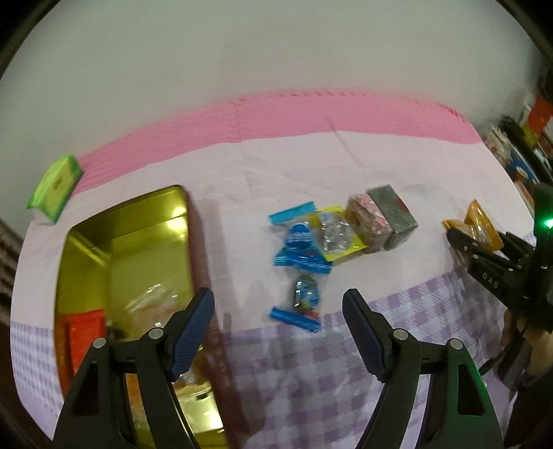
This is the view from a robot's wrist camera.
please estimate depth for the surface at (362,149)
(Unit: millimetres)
268 millimetres
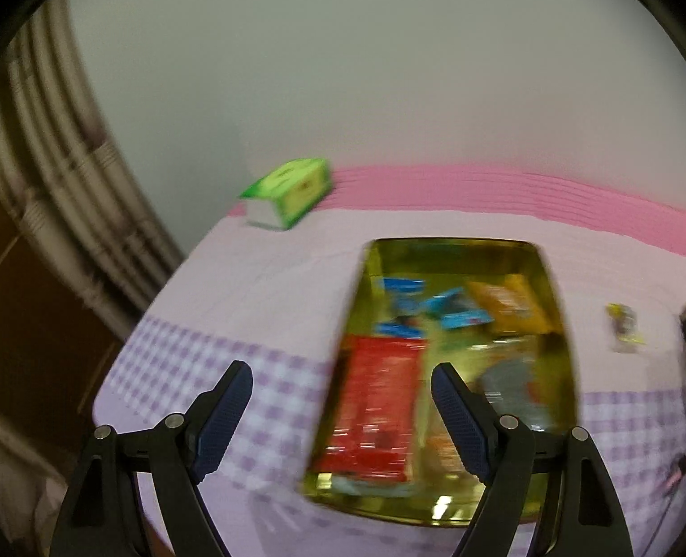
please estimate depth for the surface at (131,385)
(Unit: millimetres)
261 millimetres
